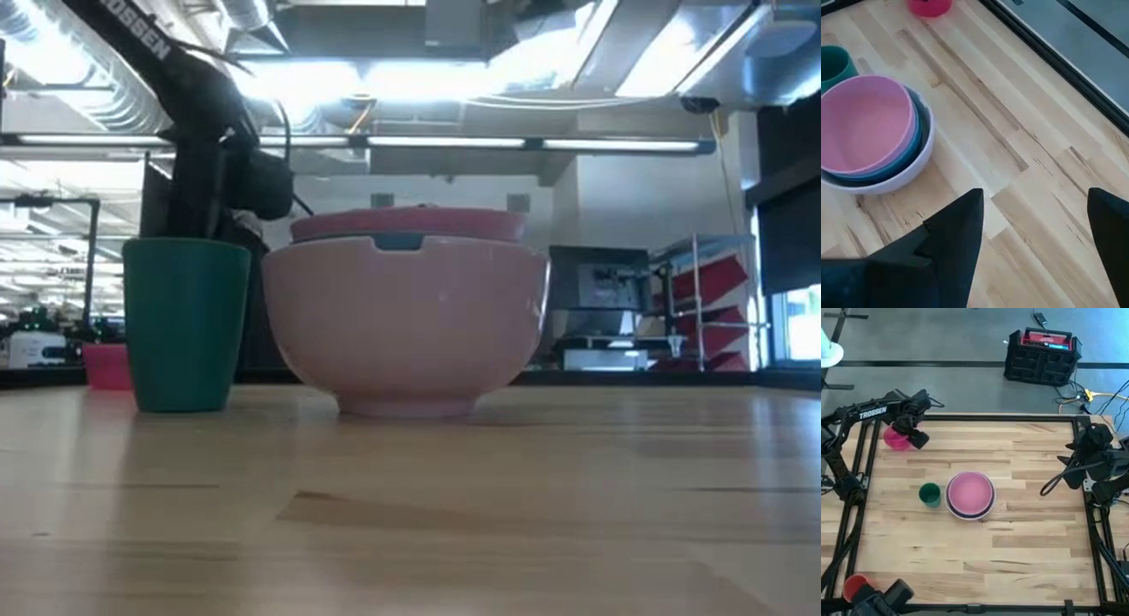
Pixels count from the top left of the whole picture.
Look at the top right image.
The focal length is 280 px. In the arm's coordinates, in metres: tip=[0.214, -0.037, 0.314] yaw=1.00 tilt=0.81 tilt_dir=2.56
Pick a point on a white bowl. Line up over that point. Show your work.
White bowl: at (907, 167)
Going straight down, the gripper lands at: (1016, 263)
Offset right in the picture: about -0.155 m
Offset up in the picture: about 0.120 m
Picture right, in the arm's axes = (cos(yaw), sin(yaw)) = (cos(1.00), sin(1.00)) = (0.540, 0.841)
Picture up, in the arm's axes = (-sin(yaw), cos(yaw)) = (-0.841, 0.540)
Move = offset right * picture right + offset up * picture up = -0.155 * (0.540, 0.841) + 0.120 * (-0.841, 0.540) = (-0.185, -0.066) m
Target = tip + move = (0.214, -0.037) + (-0.185, -0.066) = (0.029, -0.103) m
Length of the move = sqrt((-0.185)^2 + (-0.066)^2) = 0.196 m
Lined up before the move (within 0.02 m)? 0.196 >= 0.02, so no
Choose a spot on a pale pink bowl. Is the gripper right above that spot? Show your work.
Pale pink bowl: at (859, 124)
Going straight down, the gripper lands at: (1016, 263)
Offset right in the picture: about -0.245 m
Offset up in the picture: about 0.197 m
Picture right, in the arm's axes = (cos(yaw), sin(yaw)) = (cos(1.00), sin(1.00)) = (0.540, 0.841)
Picture up, in the arm's axes = (-sin(yaw), cos(yaw)) = (-0.841, 0.540)
Move = offset right * picture right + offset up * picture up = -0.245 * (0.540, 0.841) + 0.197 * (-0.841, 0.540) = (-0.298, -0.100) m
Target = tip + move = (0.214, -0.037) + (-0.298, -0.100) = (-0.084, -0.137) m
Length of the move = sqrt((-0.298)^2 + (-0.100)^2) = 0.314 m
Lined up (within 0.02 m)? 0.314 >= 0.02, so no
